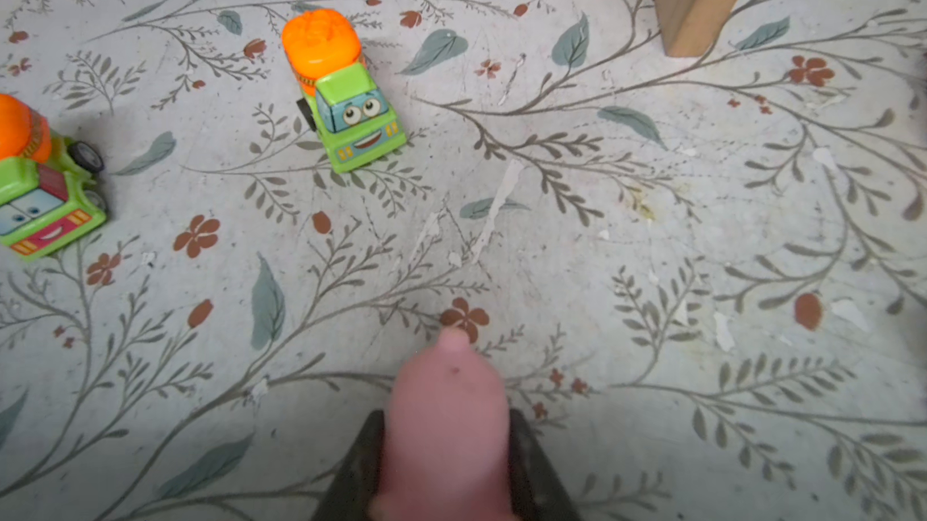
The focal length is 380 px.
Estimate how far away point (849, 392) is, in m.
0.10
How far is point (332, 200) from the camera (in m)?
0.15
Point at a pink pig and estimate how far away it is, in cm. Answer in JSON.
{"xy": [441, 506], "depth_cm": 7.2}
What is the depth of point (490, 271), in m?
0.13
